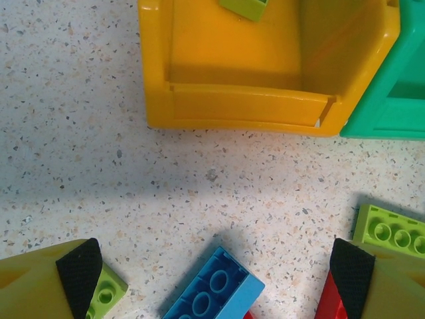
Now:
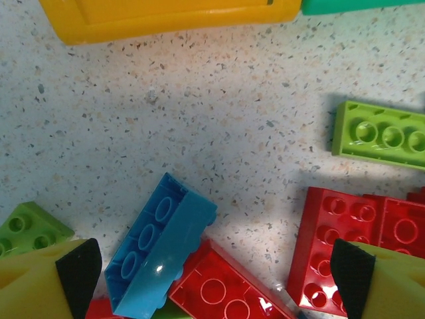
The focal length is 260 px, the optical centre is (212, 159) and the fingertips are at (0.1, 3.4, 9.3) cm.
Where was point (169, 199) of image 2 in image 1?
[224, 274]
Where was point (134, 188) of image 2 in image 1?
[186, 252]
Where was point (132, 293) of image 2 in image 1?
out of view
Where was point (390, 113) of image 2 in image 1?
[401, 218]
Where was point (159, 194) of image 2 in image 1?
[213, 265]
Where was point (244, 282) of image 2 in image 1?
out of view
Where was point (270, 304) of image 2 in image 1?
out of view
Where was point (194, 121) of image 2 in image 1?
[244, 201]
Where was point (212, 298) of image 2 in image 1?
out of view
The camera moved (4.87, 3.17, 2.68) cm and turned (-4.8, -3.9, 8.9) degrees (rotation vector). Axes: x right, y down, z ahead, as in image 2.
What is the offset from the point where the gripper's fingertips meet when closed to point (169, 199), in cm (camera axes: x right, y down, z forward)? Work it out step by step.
Match in image 1: (224, 274)
Lens distortion: small
Corrected for the turn = (224, 274) rotated by (4.8, 3.9, -8.9) degrees = (257, 245)
Shift in x = 257 - 169 = 88 px
Pixels from centre = 257 - 212 = 45 px
Depth = (focal length × move right - pixels from centre × move ahead) / shift = (260 × 4.87 - 45 × 2.68) / 88 = (1266.2 - 120.6) / 88 = 1145.6 / 88 = 13.0 cm
Right of the camera = (x - centre x) × depth / focal length = (169 - 212) × 13.0 / 260 = -2.1 cm
Down from the camera = (y - centre y) × depth / focal length = (199 - 159) × 13.0 / 260 = 2.0 cm
From the fingertips = (right, down, depth) - fingertips = (-2.1, 2.0, 13.0) - (0.1, 3.4, 9.3) = (-2.2, -1.4, 3.7) cm
Between the fingers? no
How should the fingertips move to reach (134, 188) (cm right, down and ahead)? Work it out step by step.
Match in image 1: (186, 252)
Lens distortion: small
Corrected for the turn = (186, 252) rotated by (4.8, 3.9, -8.9) degrees = (217, 229)
Shift in x = 217 - 134 = 83 px
Pixels from centre = 217 - 212 = 5 px
Depth = (focal length × move right - pixels from centre × move ahead) / shift = (260 × 4.87 - 5 × 2.68) / 83 = (1266.2 - 13.4) / 83 = 1252.8 / 83 = 15.1 cm
Right of the camera = (x - centre x) × depth / focal length = (134 - 212) × 15.1 / 260 = -4.5 cm
Down from the camera = (y - centre y) × depth / focal length = (188 - 159) × 15.1 / 260 = 1.7 cm
From the fingertips = (right, down, depth) - fingertips = (-4.5, 1.7, 15.1) - (0.1, 3.4, 9.3) = (-4.6, -1.7, 5.8) cm
Between the fingers? no
